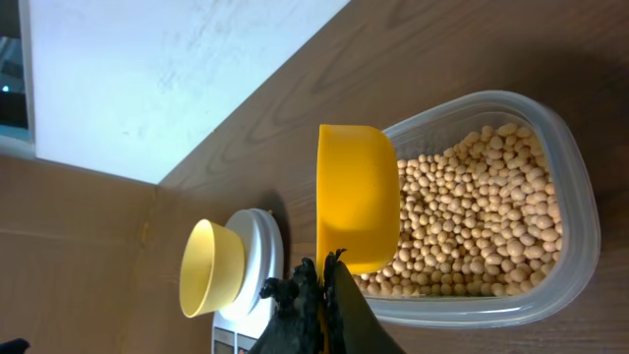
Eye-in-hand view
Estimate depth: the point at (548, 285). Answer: 0.127 m.
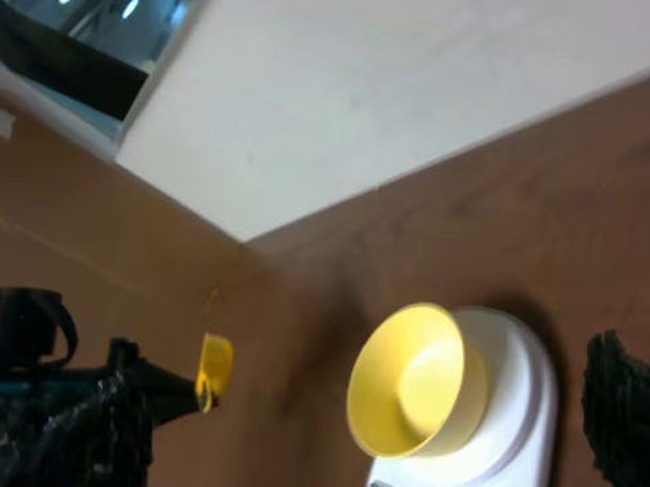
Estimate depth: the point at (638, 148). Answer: 0.373 m.
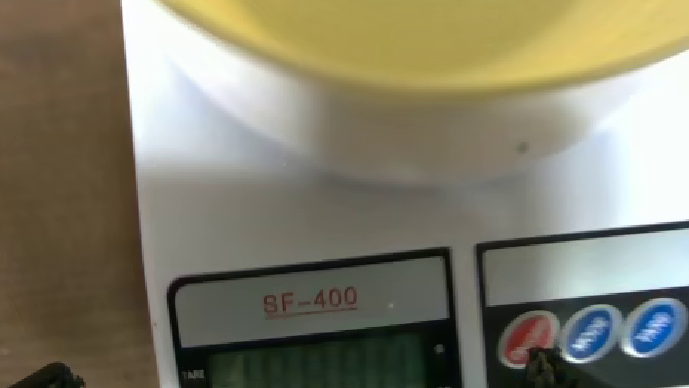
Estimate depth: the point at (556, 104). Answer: 0.101 m.
